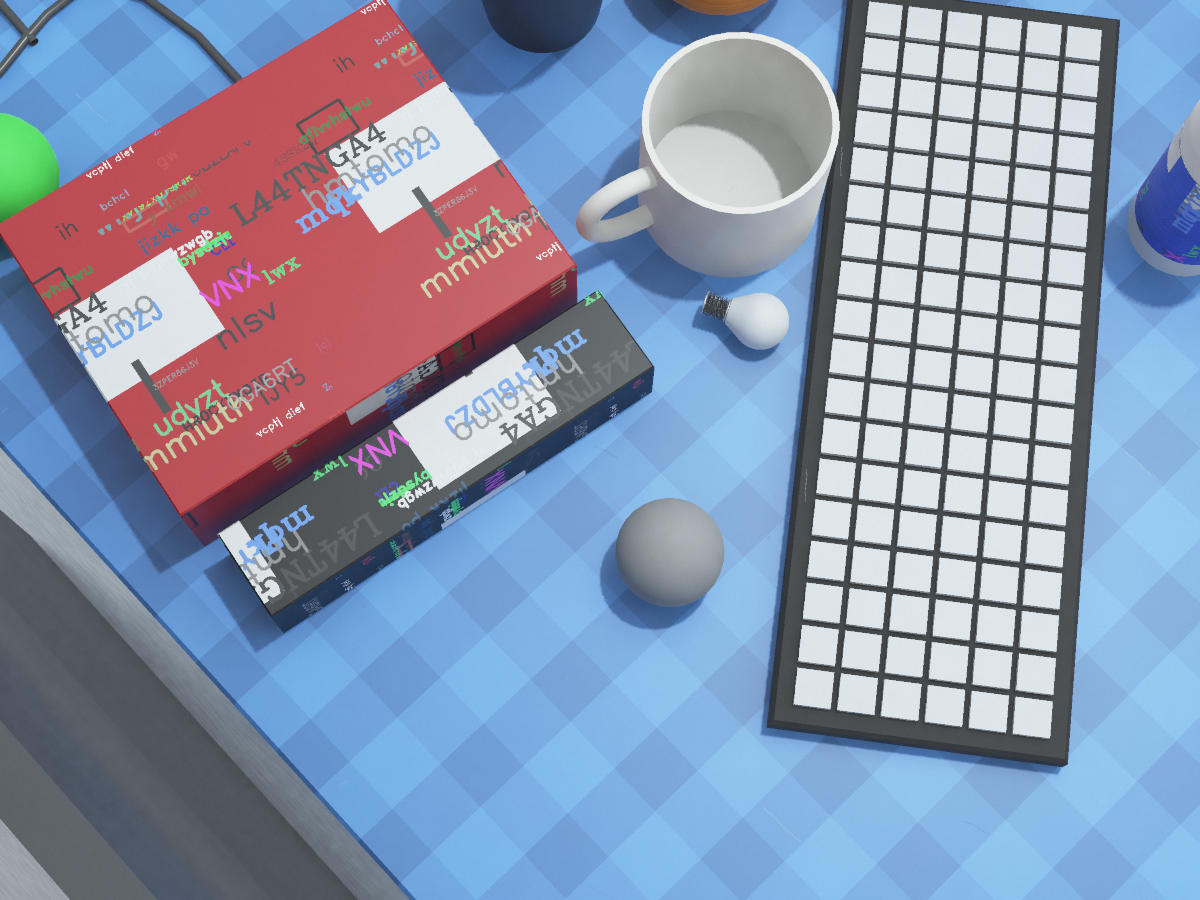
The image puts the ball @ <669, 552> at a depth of eighty-six centimetres.
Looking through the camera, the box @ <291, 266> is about eighty-eight centimetres away.
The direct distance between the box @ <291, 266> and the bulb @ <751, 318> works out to twenty-one centimetres.
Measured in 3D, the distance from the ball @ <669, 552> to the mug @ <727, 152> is twenty-one centimetres.
